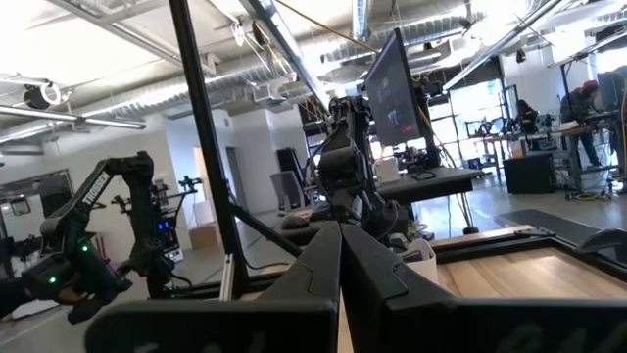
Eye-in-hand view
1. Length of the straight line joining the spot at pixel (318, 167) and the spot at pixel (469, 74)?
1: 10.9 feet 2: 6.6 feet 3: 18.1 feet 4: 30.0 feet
3
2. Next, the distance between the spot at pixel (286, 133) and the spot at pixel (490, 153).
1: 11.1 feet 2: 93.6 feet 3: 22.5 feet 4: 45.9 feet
1
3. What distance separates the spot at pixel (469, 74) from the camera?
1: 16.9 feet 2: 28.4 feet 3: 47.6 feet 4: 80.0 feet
1
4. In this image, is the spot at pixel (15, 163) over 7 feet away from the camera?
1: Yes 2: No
1
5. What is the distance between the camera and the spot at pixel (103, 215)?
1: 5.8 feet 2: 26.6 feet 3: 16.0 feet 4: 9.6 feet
3
